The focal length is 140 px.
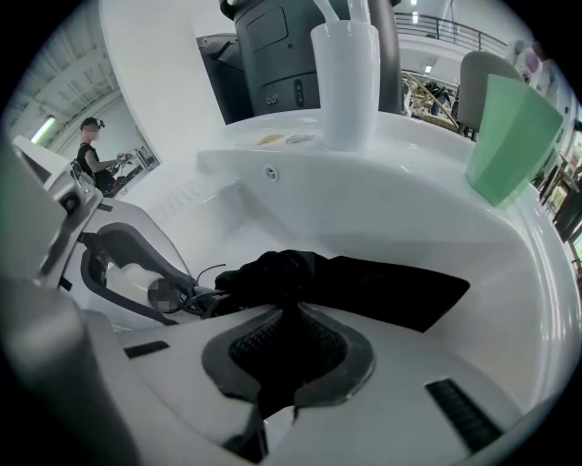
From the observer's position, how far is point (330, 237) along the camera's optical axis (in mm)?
185

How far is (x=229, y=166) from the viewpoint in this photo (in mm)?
232

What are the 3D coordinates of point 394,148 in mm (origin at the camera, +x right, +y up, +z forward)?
(103, 87, 108)

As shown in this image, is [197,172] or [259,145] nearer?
[259,145]

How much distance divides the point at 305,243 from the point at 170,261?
7.25 inches

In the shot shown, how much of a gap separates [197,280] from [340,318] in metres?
0.242

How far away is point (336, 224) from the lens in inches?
6.55

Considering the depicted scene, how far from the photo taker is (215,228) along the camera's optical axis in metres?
0.233

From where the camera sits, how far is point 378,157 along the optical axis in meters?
0.102

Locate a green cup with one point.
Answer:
[509,136]

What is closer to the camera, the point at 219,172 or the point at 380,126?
the point at 380,126

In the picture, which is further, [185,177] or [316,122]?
[185,177]

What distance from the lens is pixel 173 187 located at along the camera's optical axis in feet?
0.904

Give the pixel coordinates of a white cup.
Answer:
[346,83]

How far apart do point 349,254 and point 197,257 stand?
0.254 meters

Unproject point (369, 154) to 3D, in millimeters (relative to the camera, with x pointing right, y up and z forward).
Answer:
(71, 74, 108)

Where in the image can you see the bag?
(373, 287)

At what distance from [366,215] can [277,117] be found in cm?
22.8

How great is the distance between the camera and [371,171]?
4.07 inches

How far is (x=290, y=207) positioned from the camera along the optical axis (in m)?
0.200
